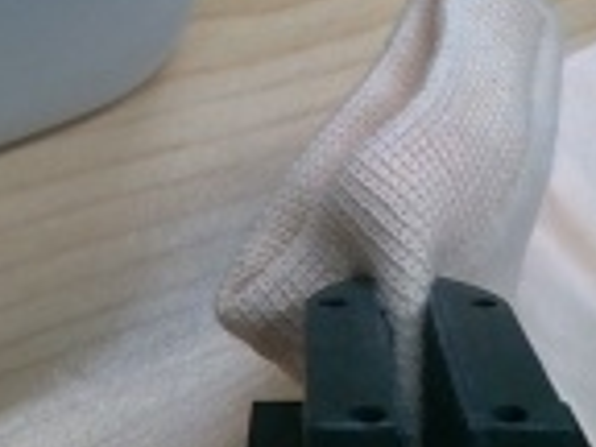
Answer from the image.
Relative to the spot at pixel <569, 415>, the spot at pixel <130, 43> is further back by 0.07 m.
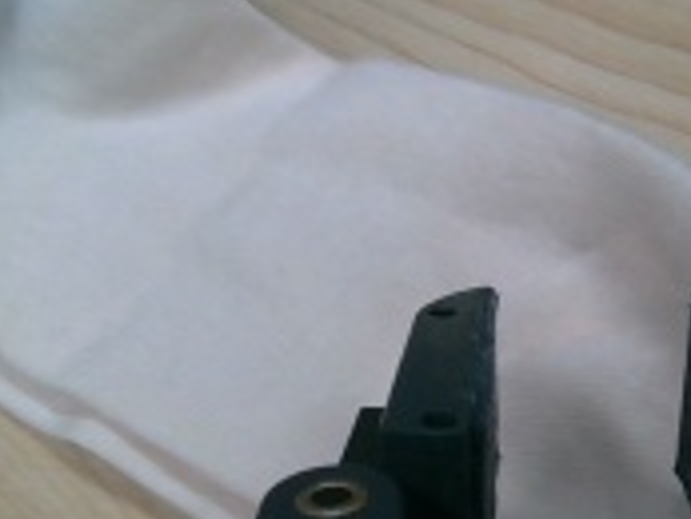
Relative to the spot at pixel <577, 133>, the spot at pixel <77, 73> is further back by 0.06 m.
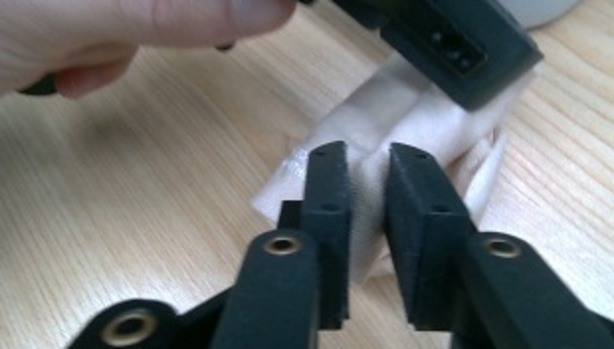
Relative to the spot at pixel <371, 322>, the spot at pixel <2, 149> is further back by 0.05 m.
